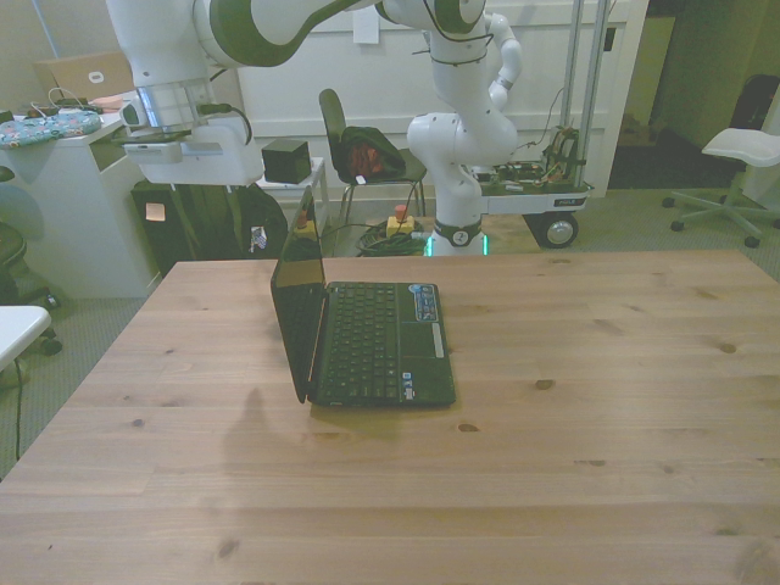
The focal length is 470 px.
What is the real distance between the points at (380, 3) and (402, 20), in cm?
5.0
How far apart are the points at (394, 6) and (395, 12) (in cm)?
1.1
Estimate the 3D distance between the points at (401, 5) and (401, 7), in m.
0.004
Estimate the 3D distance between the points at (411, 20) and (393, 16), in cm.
4.4
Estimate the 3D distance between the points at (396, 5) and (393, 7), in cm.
1.3
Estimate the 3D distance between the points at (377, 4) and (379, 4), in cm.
0.8
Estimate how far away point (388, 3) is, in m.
0.828
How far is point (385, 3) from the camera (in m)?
0.832
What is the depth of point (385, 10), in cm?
84.5
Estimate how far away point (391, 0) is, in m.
0.817
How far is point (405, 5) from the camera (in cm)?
80.2
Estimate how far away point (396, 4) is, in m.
0.814
